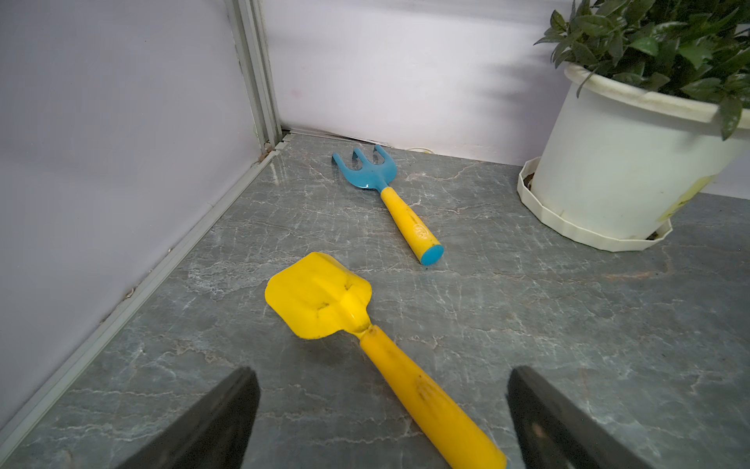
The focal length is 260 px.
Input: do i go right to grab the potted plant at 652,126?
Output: yes
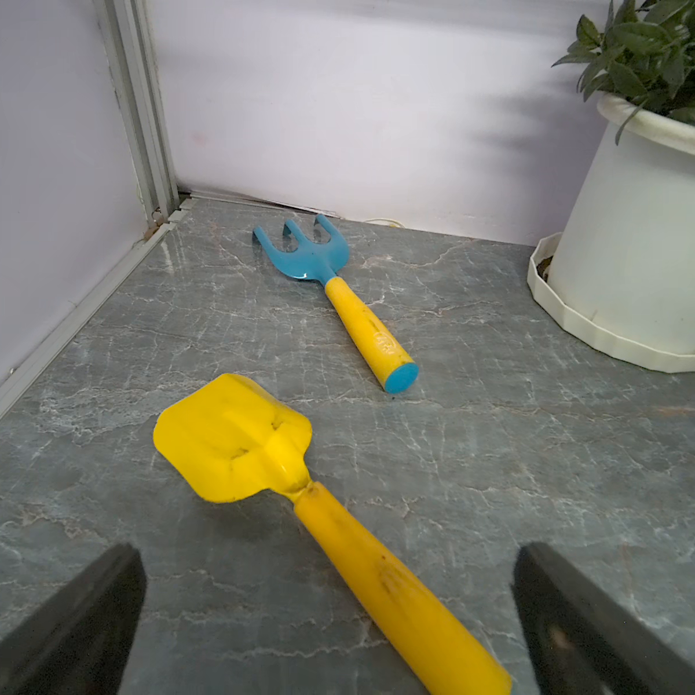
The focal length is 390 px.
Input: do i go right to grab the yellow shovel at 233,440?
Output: no
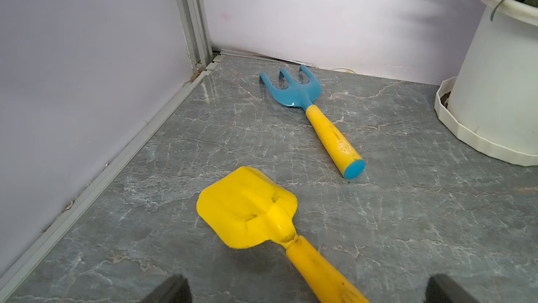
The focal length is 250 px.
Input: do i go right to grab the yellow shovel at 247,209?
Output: no
